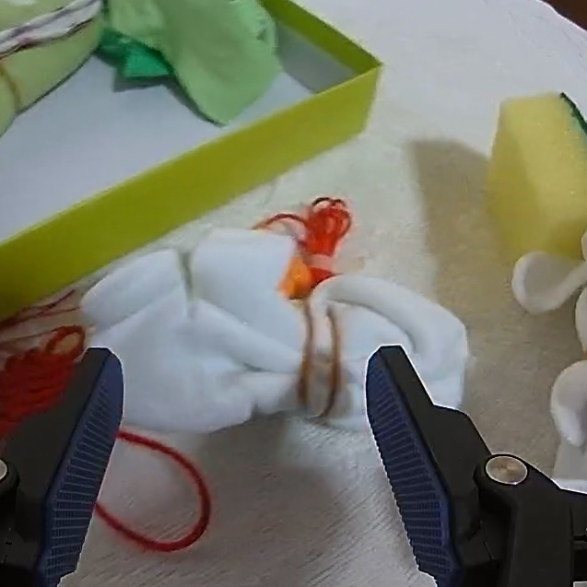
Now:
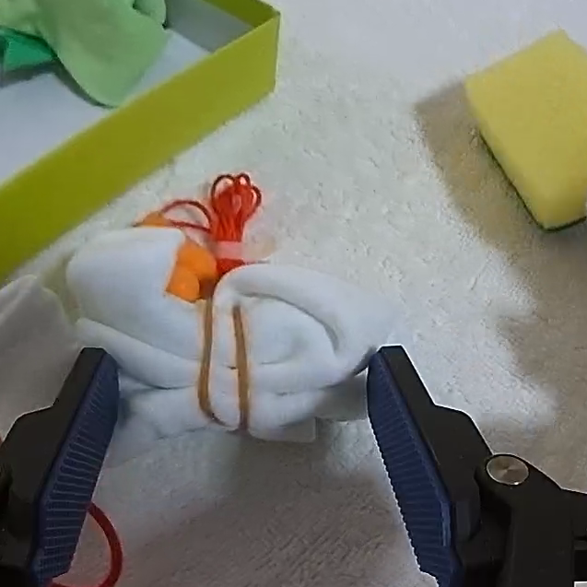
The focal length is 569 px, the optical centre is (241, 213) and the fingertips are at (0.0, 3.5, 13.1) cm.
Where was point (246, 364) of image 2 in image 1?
[339, 359]
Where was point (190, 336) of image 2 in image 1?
[297, 330]
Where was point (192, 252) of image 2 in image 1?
[295, 259]
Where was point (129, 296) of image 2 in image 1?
[246, 288]
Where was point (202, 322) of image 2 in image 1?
[305, 319]
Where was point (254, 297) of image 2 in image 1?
[346, 303]
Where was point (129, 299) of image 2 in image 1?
[245, 291]
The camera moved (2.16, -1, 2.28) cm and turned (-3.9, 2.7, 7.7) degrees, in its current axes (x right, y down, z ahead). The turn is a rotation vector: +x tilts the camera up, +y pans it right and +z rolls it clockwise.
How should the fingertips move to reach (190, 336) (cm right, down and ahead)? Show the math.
Match in image 1: (297, 330)
Lens distortion: small
With the camera's turn undone = (297, 330) rotated by (3.9, -2.7, -7.7) degrees = (282, 283)
Disparity in x = 282 - 190 = 92 px
Pixels from centre = 282 - 241 = 41 px
Depth = (focal length * move right - pixels from centre * move ahead) / disparity = (569 * 2.16 - 41 * 2.28) / 92 = (1229.04 - 93.48) / 92 = 1135.56 / 92 = 12.3 cm
Right of the camera = (x - centre x) * depth / focal length = (190 - 241) * 12.3 / 569 = -1.1 cm
Down from the camera = (y - centre y) * depth / focal length = (336 - 213) * 12.3 / 569 = 2.7 cm
From the fingertips = (right, down, depth) - fingertips = (-1.1, 2.7, 12.3) - (0.0, 3.5, 13.1) = (-1.1, -0.8, -0.8) cm
Between the fingers? yes
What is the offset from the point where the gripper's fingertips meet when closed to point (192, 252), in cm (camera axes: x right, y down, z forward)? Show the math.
Match in image 1: (295, 259)
Lens distortion: small
With the camera's turn undone = (295, 259) rotated by (3.9, -2.7, -7.7) degrees = (271, 214)
Disparity in x = 271 - 192 = 79 px
Pixels from centre = 271 - 241 = 30 px
Depth = (focal length * move right - pixels from centre * move ahead) / disparity = (569 * 2.16 - 30 * 2.28) / 79 = (1229.04 - 68.4) / 79 = 1160.64 / 79 = 14.7 cm
Right of the camera = (x - centre x) * depth / focal length = (192 - 241) * 14.7 / 569 = -1.3 cm
Down from the camera = (y - centre y) * depth / focal length = (252 - 213) * 14.7 / 569 = 1.0 cm
From the fingertips = (right, down, depth) - fingertips = (-1.3, 1.0, 14.7) - (0.0, 3.5, 13.1) = (-1.3, -2.5, 1.6) cm
Between the fingers? no
